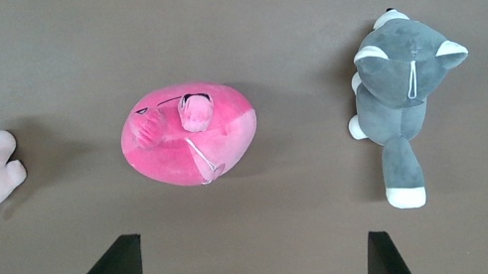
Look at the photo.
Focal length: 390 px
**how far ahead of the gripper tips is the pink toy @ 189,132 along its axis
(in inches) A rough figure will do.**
12 inches

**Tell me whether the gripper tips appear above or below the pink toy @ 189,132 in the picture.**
below

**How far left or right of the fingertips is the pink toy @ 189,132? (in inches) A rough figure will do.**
4 inches left

